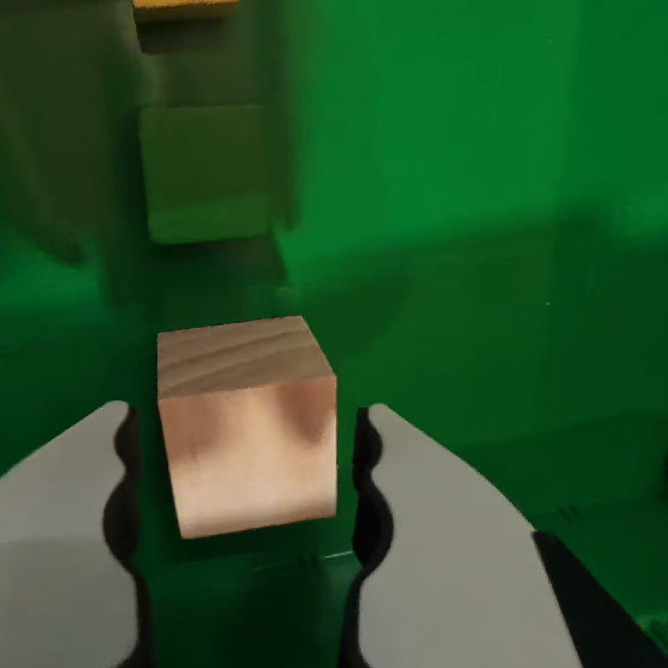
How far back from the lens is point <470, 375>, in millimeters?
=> About 195 mm.
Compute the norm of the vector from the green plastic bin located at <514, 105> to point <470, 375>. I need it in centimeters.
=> About 7.1 cm.
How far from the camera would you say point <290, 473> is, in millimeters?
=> About 140 mm.
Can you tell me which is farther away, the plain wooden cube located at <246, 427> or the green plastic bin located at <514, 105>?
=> The green plastic bin.
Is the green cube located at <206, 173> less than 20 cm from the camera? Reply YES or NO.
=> YES.
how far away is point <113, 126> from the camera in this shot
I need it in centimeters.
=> About 14.7 cm.
